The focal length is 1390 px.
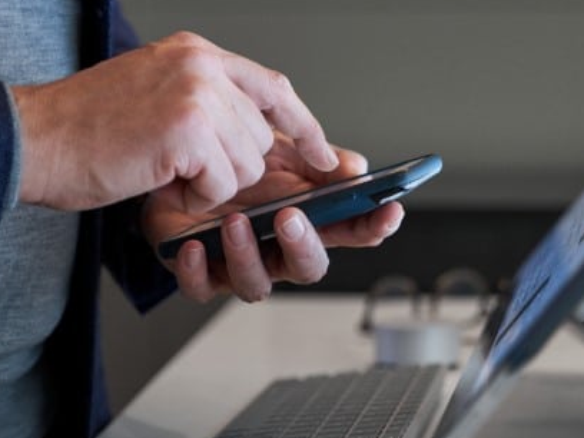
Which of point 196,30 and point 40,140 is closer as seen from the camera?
point 40,140

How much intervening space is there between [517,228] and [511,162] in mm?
170

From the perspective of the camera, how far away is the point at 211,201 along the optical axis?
2.93 ft

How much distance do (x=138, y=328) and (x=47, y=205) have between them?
61.0 inches

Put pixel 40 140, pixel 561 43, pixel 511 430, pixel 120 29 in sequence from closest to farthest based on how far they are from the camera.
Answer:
pixel 40 140, pixel 511 430, pixel 120 29, pixel 561 43

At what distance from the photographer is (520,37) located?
226 centimetres

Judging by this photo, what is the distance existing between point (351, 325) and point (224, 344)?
0.19m

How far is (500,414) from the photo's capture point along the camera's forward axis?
1.11m

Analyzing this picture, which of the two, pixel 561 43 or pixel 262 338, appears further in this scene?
pixel 561 43

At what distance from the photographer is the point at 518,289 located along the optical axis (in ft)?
3.13

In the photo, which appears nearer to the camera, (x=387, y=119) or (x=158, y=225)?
(x=158, y=225)

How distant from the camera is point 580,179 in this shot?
225cm

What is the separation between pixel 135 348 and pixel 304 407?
1.39 metres

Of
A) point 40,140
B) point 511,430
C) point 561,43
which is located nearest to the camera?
point 40,140

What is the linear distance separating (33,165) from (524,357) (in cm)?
37

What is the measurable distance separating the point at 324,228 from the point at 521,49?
1.25 m

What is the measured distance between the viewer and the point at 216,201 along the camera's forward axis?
890 mm

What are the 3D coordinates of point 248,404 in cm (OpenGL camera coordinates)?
(-3, -15, -114)

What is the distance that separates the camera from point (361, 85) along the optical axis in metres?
2.31

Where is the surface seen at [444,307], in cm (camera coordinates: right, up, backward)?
(19, -11, -173)

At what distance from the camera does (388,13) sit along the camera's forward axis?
229 centimetres

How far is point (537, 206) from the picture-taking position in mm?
2173

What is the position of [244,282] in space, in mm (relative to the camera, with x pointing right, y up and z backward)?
(-35, -47, -1043)
